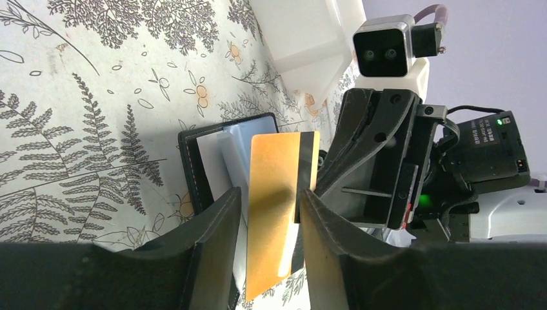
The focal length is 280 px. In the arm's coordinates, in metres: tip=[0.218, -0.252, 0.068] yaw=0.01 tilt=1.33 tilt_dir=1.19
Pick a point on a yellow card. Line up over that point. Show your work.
Yellow card: at (274, 194)
Where the gripper would land: (270, 192)
Error right in the picture ≈ -0.008 m
Error up in the picture ≈ -0.002 m
Picture right, in the arm's axes = (cos(yaw), sin(yaw)) = (cos(0.01), sin(0.01)) = (1.000, 0.010)
Picture up, in the arm's axes = (-sin(yaw), cos(yaw)) = (-0.010, 1.000)
Move = error right × picture right + error up × picture up = -0.008 × (1.000, 0.010) + (-0.002) × (-0.010, 1.000) = (-0.008, -0.002) m
New position = tip + move = (0.218, -0.252) + (-0.008, -0.002) = (0.210, -0.254) m
Distance to move = √((-0.008)² + (-0.002)²) = 0.008 m
Lined up already (within 0.02 m)? 0.008 < 0.02, so yes
